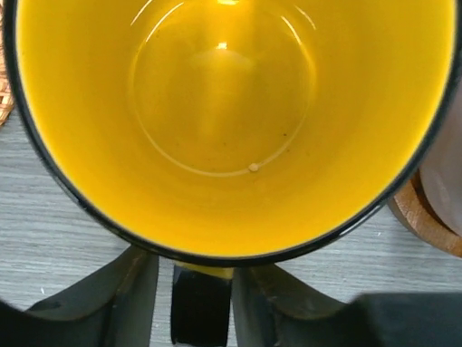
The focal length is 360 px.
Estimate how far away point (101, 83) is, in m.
0.112
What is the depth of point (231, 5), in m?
0.142
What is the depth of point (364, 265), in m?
0.173
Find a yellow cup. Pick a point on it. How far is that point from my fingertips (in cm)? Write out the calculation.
Where the fingertips would meet: at (192, 240), depth: about 14.9 cm
Yellow cup: at (230, 119), depth: about 15.0 cm
Forward = object depth - fingertip depth = 15.0 - 14.9 = 0.1 cm
Right of the fingertips: about 1.6 cm
Down from the fingertips: about -5.1 cm
Distance = sqrt(forward^2 + right^2 + down^2) = sqrt(0.1^2 + 1.6^2 + (-5.1)^2) = 5.3 cm
